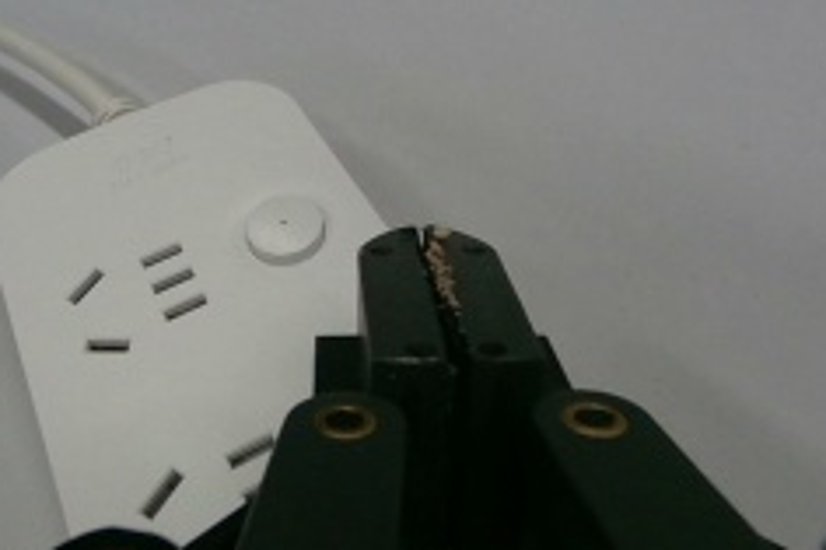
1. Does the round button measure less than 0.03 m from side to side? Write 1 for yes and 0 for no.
1
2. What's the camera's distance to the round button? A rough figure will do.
around 0.14 m
